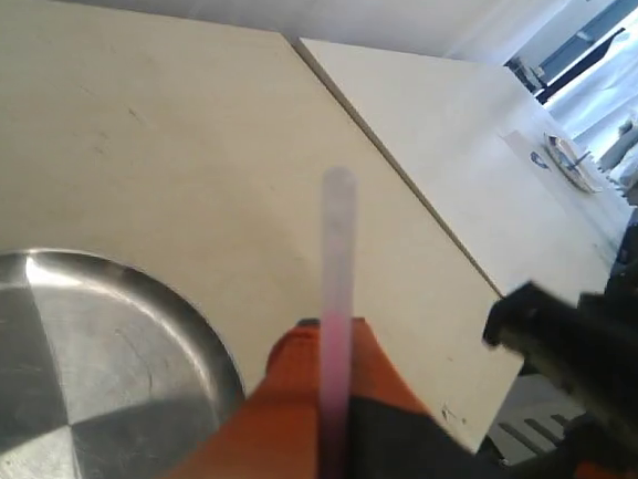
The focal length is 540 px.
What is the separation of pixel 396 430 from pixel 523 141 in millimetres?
1510

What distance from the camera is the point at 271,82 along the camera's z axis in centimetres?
77.3

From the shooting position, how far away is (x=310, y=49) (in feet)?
2.94

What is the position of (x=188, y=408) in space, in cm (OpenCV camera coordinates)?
(-9.2, 11.9, 39.4)

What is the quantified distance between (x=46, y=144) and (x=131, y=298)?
15.2 centimetres

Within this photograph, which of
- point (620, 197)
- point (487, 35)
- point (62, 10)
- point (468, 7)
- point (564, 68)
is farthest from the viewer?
point (564, 68)

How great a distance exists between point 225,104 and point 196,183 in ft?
0.53

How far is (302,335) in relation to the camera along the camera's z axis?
10.7 cm

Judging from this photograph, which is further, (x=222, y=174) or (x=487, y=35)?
(x=487, y=35)

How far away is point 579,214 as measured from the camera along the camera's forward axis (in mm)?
1381

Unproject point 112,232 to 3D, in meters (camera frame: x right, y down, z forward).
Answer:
(-0.166, -0.006, 0.441)

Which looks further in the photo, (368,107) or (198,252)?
(368,107)

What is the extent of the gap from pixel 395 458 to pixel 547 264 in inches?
40.62

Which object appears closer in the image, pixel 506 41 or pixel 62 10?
pixel 62 10

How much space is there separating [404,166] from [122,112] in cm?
46.6

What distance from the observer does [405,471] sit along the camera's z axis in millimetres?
66

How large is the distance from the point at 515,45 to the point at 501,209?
89.1 cm

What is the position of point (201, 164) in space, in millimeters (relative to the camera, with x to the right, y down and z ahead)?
(-122, -78, 565)

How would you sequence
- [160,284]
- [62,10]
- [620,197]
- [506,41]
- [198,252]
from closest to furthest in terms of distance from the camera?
[160,284] < [198,252] < [62,10] < [506,41] < [620,197]

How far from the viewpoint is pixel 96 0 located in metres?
0.68

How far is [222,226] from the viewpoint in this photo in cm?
53.1

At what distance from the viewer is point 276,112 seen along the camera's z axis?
2.411 ft

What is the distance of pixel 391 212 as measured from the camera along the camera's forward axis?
0.78m
